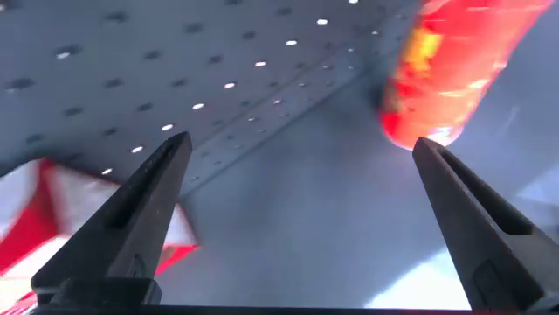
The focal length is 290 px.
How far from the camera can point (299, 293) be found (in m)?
0.223

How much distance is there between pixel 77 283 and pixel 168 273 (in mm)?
206

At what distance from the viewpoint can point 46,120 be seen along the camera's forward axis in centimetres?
14.4

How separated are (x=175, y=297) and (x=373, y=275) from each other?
0.163 metres

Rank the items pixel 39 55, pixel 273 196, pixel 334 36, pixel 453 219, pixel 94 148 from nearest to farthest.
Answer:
pixel 453 219 < pixel 39 55 < pixel 94 148 < pixel 334 36 < pixel 273 196

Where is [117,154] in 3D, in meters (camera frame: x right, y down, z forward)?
(-0.103, -0.003, 0.187)

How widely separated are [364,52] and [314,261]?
6.95 inches

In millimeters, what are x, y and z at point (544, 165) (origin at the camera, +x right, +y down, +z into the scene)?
(204, 5, 219)

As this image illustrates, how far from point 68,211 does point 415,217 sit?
22.7cm

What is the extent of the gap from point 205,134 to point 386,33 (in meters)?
0.169

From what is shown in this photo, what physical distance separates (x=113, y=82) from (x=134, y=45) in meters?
0.025

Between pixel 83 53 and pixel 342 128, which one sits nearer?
pixel 83 53

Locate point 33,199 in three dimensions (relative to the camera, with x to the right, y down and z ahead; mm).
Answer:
(-115, 19, 136)

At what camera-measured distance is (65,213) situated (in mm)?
140

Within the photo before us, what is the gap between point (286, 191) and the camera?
0.252m

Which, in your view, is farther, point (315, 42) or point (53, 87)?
point (315, 42)

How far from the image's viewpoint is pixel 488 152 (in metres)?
0.231

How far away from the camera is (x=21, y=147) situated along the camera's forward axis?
14.8cm

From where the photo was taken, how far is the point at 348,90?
0.887 feet

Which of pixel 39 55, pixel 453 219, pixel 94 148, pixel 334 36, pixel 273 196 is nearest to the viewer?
pixel 453 219

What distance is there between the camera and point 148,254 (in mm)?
86

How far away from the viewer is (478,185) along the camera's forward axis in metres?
0.093

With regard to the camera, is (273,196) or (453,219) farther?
(273,196)
